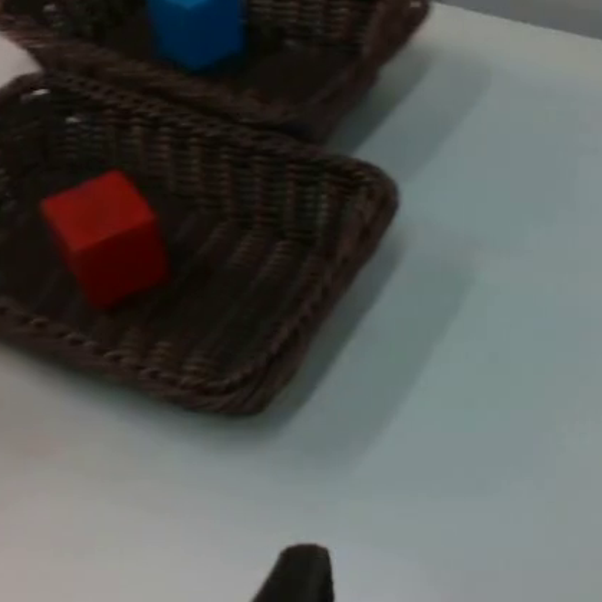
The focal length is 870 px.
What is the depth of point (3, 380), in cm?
50.1
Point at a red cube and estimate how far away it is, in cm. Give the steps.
Location: (102, 221)
Endpoints: (84, 182), (135, 291)
Size in the image = √((135 − 84)² + (291 − 182)²) = 120 px
Physical size ≈ 6.8 cm
Depth = focal length × physical size ÷ size in the image = 870 × 6.8 ÷ 120 = 49.3 cm
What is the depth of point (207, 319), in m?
0.511
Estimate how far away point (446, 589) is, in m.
0.412
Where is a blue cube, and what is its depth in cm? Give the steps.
Location: (197, 28)
Endpoints: (155, 33), (243, 33)
Size in the image = 243 − 155 = 88 px
Physical size ≈ 6.6 cm
Depth = focal length × physical size ÷ size in the image = 870 × 6.6 ÷ 88 = 65.2 cm
